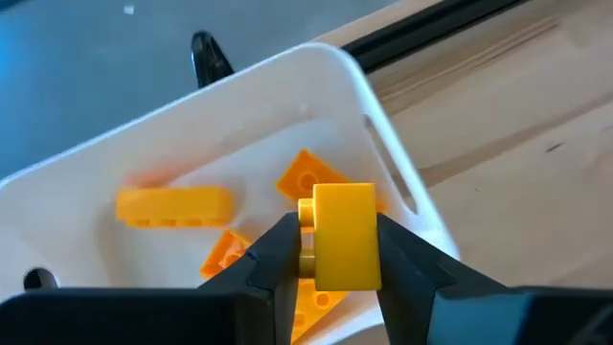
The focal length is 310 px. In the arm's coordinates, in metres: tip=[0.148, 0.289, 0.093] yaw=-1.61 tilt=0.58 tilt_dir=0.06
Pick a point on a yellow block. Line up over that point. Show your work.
Yellow block: pixel (342, 235)
Where the gripper would land: (337, 229)
Error right in the image ≈ 0.000 m
Error up in the image ≈ -0.003 m
Image right, in the arm's axes = (cos(yaw), sin(yaw)) = (cos(-1.61), sin(-1.61)) = (-0.039, -0.999)
Image up, in the arm's axes = (-sin(yaw), cos(yaw)) = (0.999, -0.039)
Move = error right × image right + error up × image up = 0.000 × (-0.039, -0.999) + (-0.003) × (0.999, -0.039) = (-0.003, 0.000) m
Target = tip + move = (0.148, 0.289) + (-0.003, 0.000) = (0.145, 0.289) m
Length of the move = √((-0.003)² + 0.000²) = 0.003 m
Lined up before the move (within 0.02 m)? 0.003 < 0.02, so yes
